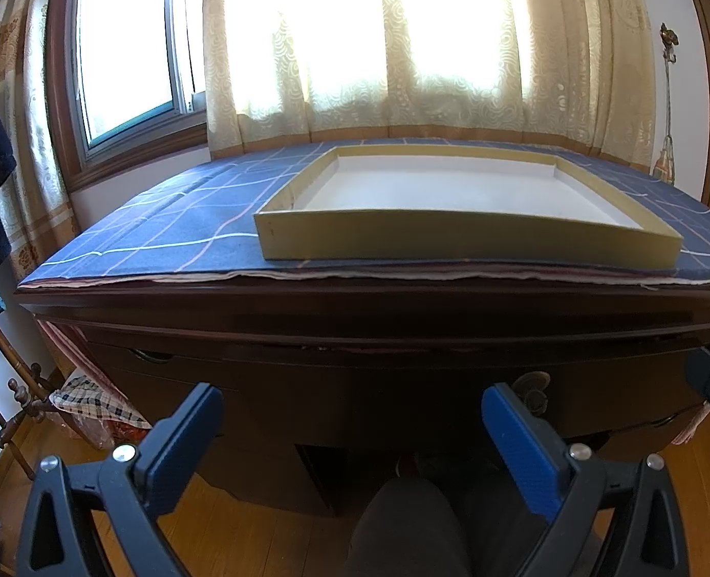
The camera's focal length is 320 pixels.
Q: So how far away from us is the surface at (135, 255) in this picture?
A: about 230 millimeters
Q: Compare the depth of the surface at (402, 33) and the surface at (157, 101). Which is farther?
A: the surface at (157, 101)
Q: How distant is the surface at (523, 97) from the surface at (585, 178)?
A: about 403 millimeters
Q: how far the surface at (157, 101) from the surface at (135, 255)
A: about 863 millimeters
